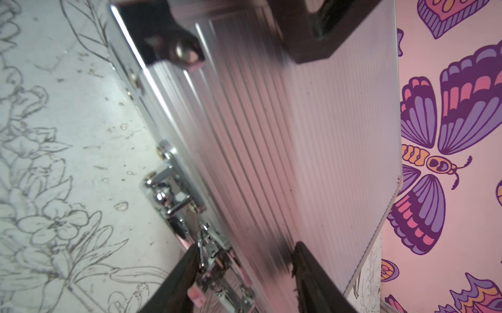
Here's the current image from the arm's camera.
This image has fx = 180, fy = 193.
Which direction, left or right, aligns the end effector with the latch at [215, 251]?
Left

